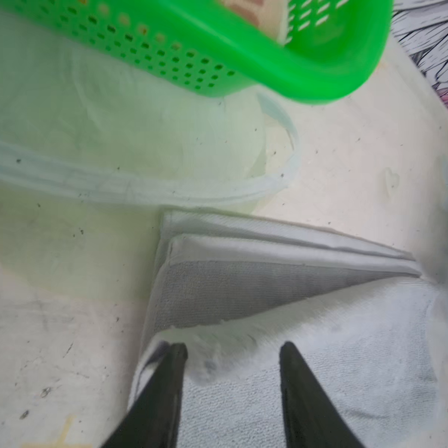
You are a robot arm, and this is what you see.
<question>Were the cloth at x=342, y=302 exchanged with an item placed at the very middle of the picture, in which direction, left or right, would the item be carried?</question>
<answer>Right.</answer>
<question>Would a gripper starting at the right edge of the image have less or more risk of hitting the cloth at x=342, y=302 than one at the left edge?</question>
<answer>More.</answer>
